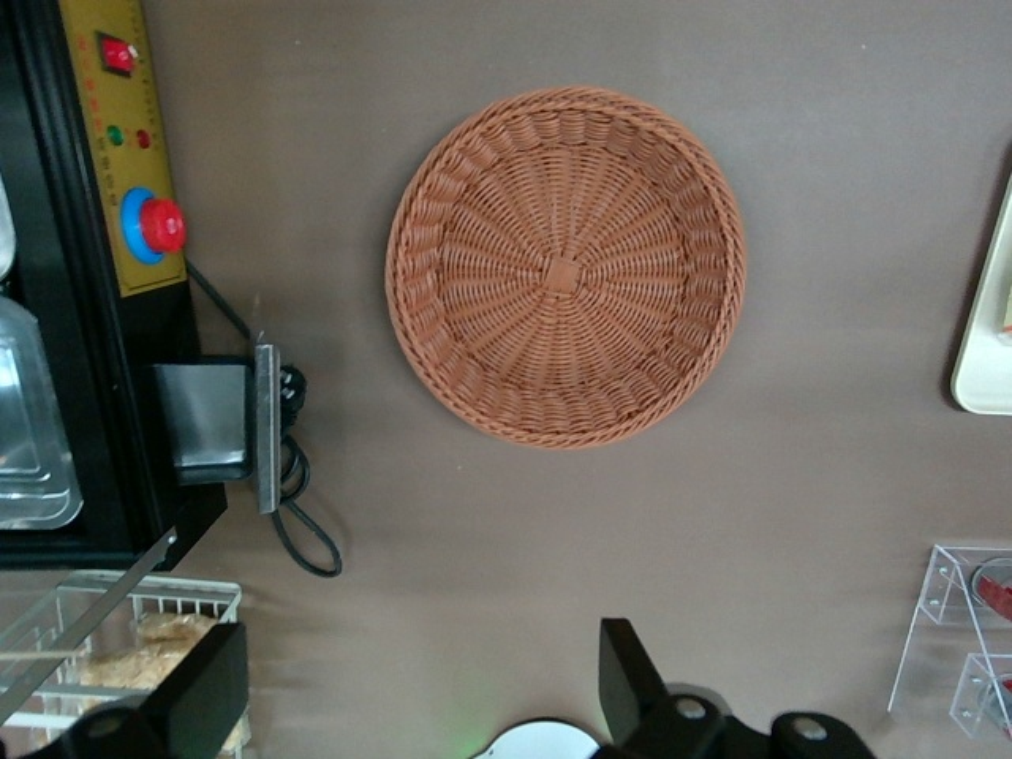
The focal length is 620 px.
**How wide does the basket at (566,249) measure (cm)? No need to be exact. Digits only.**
29

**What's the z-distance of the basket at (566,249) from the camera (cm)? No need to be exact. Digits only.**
53

